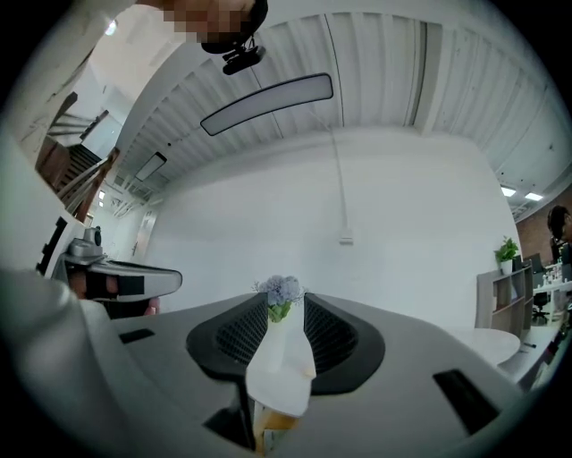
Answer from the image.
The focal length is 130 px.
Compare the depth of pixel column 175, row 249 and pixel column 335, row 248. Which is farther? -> pixel column 175, row 249
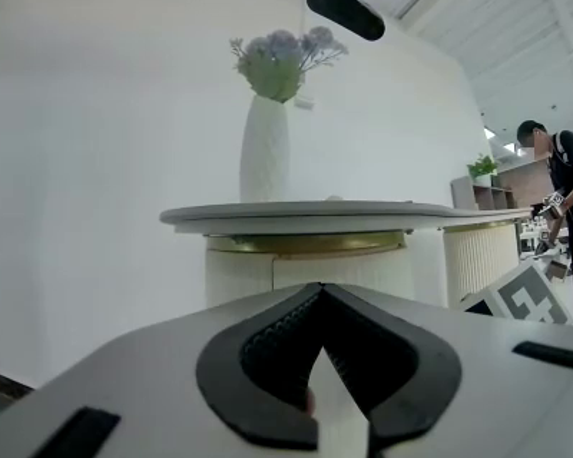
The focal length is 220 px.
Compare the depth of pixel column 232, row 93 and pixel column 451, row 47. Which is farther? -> pixel column 451, row 47
